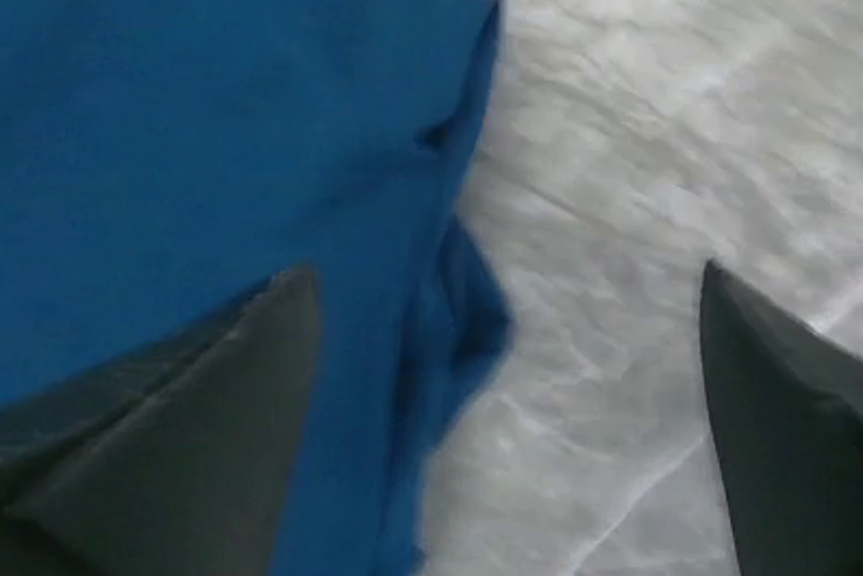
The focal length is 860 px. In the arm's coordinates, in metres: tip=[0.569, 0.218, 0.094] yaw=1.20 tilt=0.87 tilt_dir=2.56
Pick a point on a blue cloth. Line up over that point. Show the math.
Blue cloth: pixel (98, 118)
Going straight down, the gripper lands at: (452, 245)
Offset right in the picture ≈ -0.082 m
Offset up in the picture ≈ 0.031 m
Picture right, in the arm's axes = (cos(yaw), sin(yaw)) = (cos(1.20), sin(1.20)) = (0.362, 0.932)
Picture up, in the arm's axes = (-sin(yaw), cos(yaw)) = (-0.932, 0.362)
Move = offset right * picture right + offset up * picture up = -0.082 * (0.362, 0.932) + 0.031 * (-0.932, 0.362) = (-0.059, -0.065) m
Goal = tip + move = (0.569, 0.218) + (-0.059, -0.065) = (0.510, 0.153) m
Length of the move = sqrt((-0.059)^2 + (-0.065)^2) = 0.088 m
Already lined up (within 0.02 m)? 0.088 >= 0.02, so no
